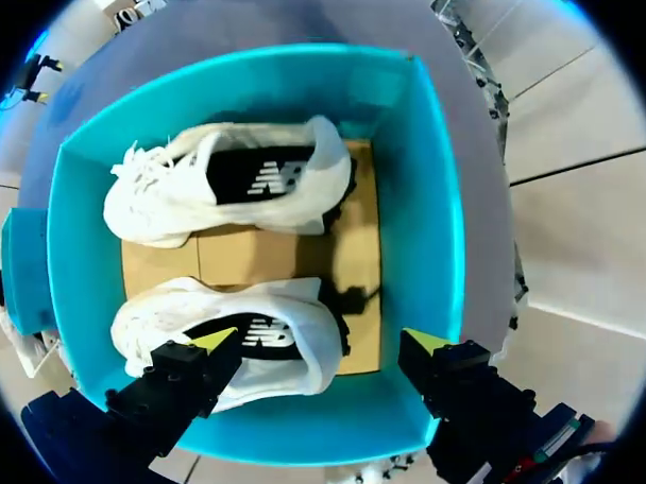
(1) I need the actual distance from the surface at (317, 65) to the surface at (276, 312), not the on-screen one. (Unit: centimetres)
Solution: 17.7 cm
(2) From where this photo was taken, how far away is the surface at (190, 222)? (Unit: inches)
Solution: 6.2 in
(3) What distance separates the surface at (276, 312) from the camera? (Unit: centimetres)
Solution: 14.6 cm
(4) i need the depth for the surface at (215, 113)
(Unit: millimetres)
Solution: 164 mm
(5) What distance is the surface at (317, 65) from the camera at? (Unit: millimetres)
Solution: 122 mm
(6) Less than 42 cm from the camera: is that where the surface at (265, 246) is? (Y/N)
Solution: Y
